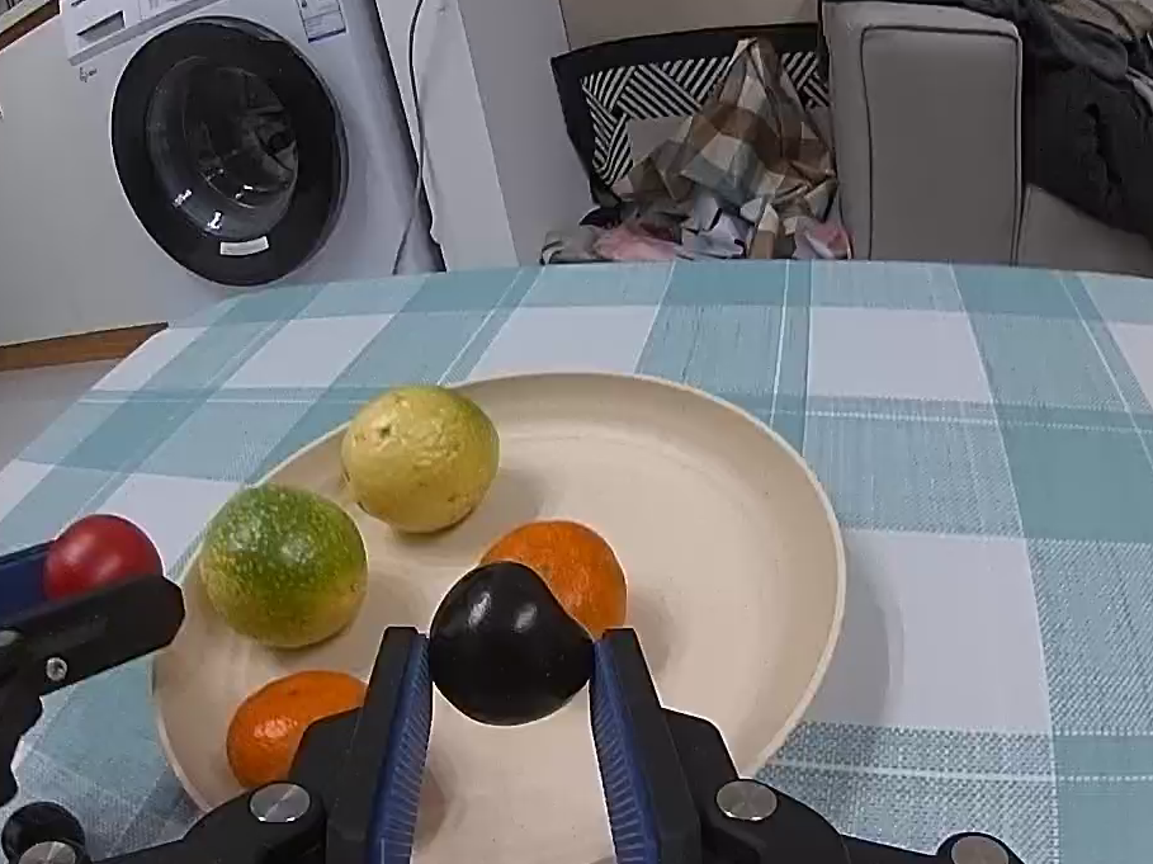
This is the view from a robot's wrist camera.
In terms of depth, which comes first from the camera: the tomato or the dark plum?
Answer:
dark plum
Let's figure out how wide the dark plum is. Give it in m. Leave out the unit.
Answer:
0.024
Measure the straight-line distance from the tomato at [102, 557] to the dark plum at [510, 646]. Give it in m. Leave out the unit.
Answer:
0.111
